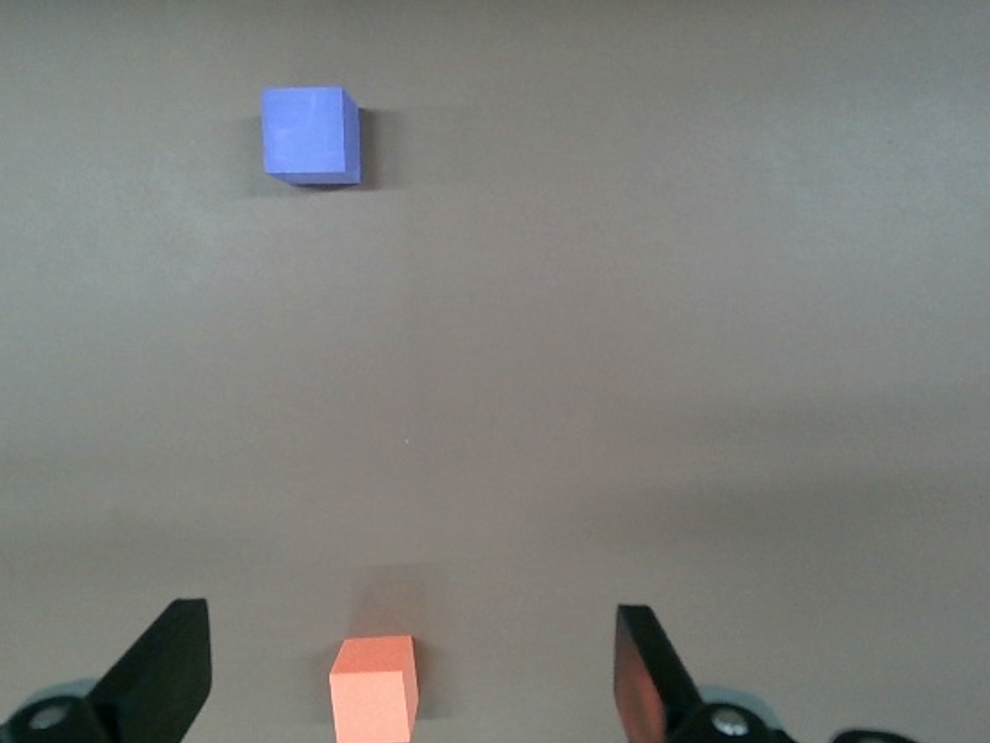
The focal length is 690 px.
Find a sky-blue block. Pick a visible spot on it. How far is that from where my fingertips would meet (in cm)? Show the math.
Where the fingertips would meet: pixel (418, 617), depth: about 16.4 cm
Sky-blue block: pixel (310, 123), depth: about 49.6 cm
Ahead = object depth - fingertip depth = 49.6 - 16.4 = 33.2 cm
Right of the fingertips: about -10.0 cm
Down from the fingertips: about -23.5 cm
Distance = sqrt(ahead^2 + right^2 + down^2) = sqrt(33.2^2 + (-10.0)^2 + (-23.5)^2) = 41.9 cm
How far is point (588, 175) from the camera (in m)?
0.553
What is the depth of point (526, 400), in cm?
57.7
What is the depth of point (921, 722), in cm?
59.8
